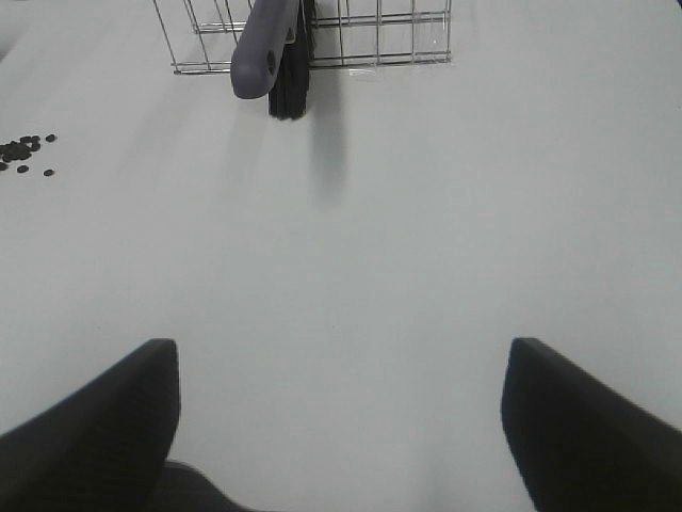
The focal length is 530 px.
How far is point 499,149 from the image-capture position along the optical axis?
0.47m

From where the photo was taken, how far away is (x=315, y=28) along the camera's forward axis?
616 millimetres

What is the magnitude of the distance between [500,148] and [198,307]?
28.9 cm

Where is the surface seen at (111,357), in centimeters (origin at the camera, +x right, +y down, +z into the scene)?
(-16.1, 8.4, 37.6)

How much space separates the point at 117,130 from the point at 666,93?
0.52 metres

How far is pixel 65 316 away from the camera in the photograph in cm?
40.1

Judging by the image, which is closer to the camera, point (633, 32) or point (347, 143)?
point (347, 143)

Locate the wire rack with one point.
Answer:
[352, 36]

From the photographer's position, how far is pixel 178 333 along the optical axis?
38.4 centimetres

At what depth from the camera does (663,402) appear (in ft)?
1.07

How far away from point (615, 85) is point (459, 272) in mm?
267

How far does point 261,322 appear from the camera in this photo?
1.258 ft

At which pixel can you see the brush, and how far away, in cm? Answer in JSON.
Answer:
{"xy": [271, 52], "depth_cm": 36.2}

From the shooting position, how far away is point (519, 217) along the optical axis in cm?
42.3

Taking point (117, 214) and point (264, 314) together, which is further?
point (117, 214)

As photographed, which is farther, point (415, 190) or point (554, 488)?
point (415, 190)

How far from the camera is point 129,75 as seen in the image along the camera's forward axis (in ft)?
1.93

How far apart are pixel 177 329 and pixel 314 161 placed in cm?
19.0

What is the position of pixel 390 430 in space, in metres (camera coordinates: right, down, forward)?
(0.030, 0.119, 0.330)
